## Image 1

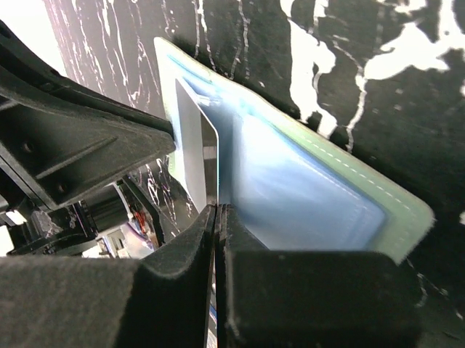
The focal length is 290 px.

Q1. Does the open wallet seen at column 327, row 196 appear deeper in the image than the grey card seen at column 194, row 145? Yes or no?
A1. No

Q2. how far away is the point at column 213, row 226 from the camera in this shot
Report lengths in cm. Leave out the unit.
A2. 12.0

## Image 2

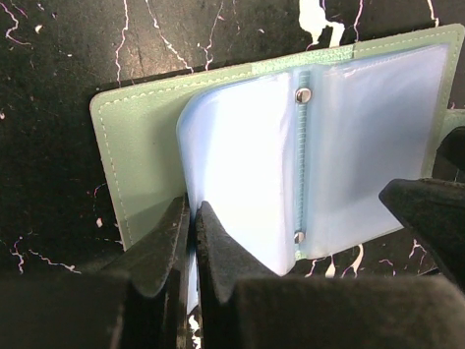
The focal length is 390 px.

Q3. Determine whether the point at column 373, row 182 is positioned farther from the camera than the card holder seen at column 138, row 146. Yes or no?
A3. Yes

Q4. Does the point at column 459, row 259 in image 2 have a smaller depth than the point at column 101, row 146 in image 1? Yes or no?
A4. Yes

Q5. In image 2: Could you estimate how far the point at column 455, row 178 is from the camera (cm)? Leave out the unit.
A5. 22.1

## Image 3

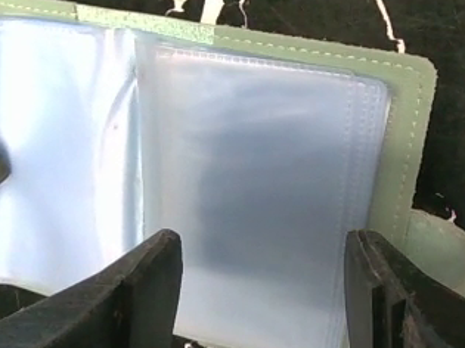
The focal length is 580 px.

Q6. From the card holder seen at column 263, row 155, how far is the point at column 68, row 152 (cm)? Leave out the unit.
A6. 6.4

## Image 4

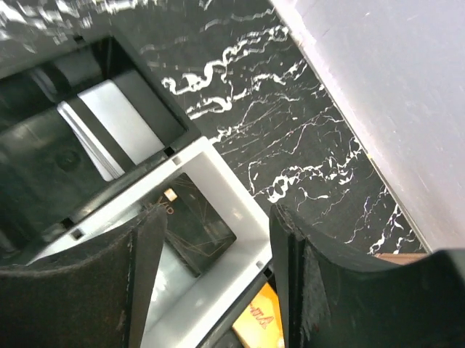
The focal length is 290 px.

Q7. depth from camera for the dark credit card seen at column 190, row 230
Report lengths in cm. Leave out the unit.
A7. 28.7

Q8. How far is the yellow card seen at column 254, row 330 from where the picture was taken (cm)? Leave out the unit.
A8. 28.6

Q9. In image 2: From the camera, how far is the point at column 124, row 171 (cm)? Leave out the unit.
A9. 13.7

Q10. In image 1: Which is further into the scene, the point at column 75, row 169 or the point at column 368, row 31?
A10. point at column 75, row 169

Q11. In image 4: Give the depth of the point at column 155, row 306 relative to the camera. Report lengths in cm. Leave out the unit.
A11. 26.9

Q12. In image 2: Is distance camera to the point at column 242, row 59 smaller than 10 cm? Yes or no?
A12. No

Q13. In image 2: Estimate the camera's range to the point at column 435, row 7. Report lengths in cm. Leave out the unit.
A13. 16.5

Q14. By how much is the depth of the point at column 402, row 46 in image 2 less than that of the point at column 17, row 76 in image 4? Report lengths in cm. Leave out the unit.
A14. 3.6

